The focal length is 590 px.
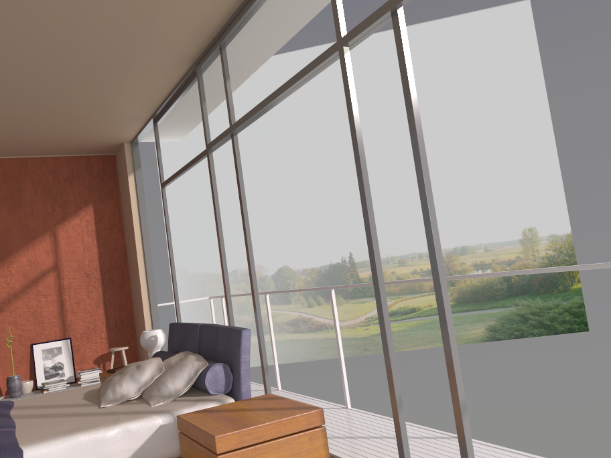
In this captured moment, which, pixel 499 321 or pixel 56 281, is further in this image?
pixel 499 321

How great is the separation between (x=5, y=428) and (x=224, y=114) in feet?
74.3

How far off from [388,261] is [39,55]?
19.9m

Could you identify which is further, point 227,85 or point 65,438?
point 227,85

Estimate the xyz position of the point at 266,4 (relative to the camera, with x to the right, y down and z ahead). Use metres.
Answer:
(-0.28, -1.61, 4.23)

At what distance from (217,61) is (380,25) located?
260cm

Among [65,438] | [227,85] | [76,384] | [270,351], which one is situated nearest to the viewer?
[65,438]

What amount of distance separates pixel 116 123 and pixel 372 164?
1792cm

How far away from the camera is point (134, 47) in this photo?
463 cm

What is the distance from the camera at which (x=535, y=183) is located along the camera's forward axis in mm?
22540

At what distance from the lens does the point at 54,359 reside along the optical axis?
722 cm

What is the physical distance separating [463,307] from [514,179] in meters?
5.24

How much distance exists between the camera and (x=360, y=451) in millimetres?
3742

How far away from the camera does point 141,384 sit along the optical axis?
384 centimetres

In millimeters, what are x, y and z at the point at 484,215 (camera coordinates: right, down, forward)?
(6814, -500, 22860)

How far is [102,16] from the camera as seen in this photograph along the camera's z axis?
4.04m

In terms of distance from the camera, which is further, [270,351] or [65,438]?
[270,351]

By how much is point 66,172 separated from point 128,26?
3896 millimetres

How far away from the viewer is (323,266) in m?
24.0

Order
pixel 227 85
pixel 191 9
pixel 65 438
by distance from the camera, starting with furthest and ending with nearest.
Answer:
pixel 227 85 → pixel 191 9 → pixel 65 438

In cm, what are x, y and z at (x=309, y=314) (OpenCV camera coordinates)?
(17, 345, 2403)

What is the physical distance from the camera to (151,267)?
7363 mm

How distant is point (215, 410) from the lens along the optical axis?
125 inches
